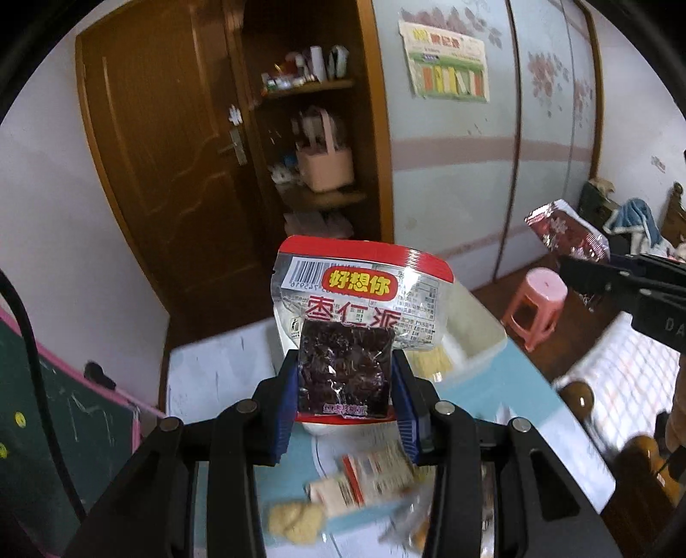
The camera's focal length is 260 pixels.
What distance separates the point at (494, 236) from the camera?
125.6 cm

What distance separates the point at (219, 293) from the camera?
160.5 cm

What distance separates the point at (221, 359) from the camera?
48.3 cm

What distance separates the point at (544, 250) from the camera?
159.0 cm

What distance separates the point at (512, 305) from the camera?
115.0 cm

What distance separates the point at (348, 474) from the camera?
28.3 cm

